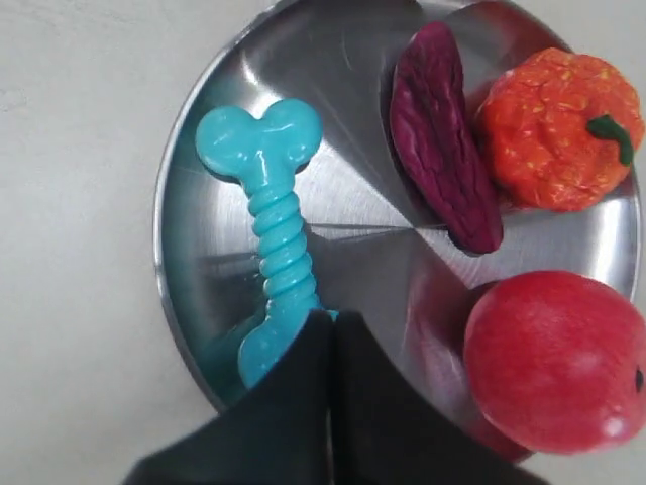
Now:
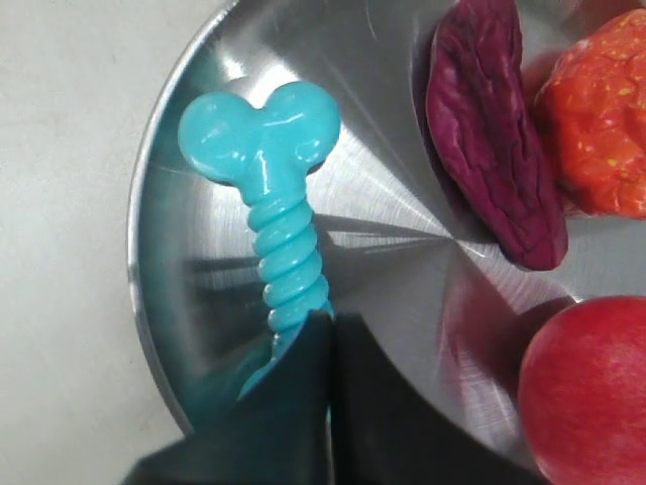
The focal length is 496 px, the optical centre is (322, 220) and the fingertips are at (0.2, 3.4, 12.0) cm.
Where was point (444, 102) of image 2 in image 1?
[404, 117]
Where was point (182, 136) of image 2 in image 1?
[198, 140]
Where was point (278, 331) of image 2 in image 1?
[271, 296]
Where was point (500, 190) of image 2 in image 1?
[447, 187]
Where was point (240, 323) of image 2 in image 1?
[241, 296]
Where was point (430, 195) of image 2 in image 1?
[394, 193]
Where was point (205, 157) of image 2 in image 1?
[216, 156]
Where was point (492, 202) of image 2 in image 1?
[441, 197]
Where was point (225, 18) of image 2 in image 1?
[234, 48]
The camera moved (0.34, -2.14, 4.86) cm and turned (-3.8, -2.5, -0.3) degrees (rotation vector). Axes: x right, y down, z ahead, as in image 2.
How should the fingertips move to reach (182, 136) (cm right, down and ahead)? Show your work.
Match in image 1: (198, 140)
Lens distortion: small
With the camera's turn undone = (198, 140) rotated by (3.8, 2.5, 0.3) degrees = (220, 106)
Disparity in x = 220 - 182 = 38 px
Pixels from centre = 220 - 322 = -102 px
Depth = (focal length · move right - pixels from centre · move ahead) / disparity = (496 · 0.34 - (-102) · 4.86) / 38 = (168.64 - (-495.72)) / 38 = 664.36 / 38 = 17.5 cm
Right of the camera = (x - centre x) · depth / focal length = (182 - 322) · 17.5 / 496 = -4.9 cm
Down from the camera = (y - centre y) · depth / focal length = (136 - 220) · 17.5 / 496 = -3.0 cm
Offset = (right, down, depth) - fingertips = (-4.9, -3.0, 17.5) - (0.2, 3.4, 12.0) = (-5.1, -6.4, 5.5) cm
Between the fingers? no
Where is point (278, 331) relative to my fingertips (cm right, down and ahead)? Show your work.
Match in image 1: (271, 296)
Lens distortion: small
With the camera's turn undone = (271, 296) rotated by (3.8, 2.5, 0.3) degrees = (293, 262)
Disparity in y = 262 - 331 = -69 px
Pixels from centre = 262 - 220 = 42 px
Depth = (focal length · move down - pixels from centre · move ahead) / disparity = (496 · (-2.14) - 42 · 4.86) / (-69) = (-1061.44 - 204.12) / (-69) = -1265.56 / (-69) = 18.3 cm
Right of the camera = (x - centre x) · depth / focal length = (278 - 322) · 18.3 / 496 = -1.6 cm
Down from the camera = (y - centre y) · depth / focal length = (331 - 220) · 18.3 / 496 = 4.1 cm
Offset = (right, down, depth) - fingertips = (-1.6, 4.1, 18.3) - (0.2, 3.4, 12.0) = (-1.8, 0.7, 6.3) cm
Between the fingers? no
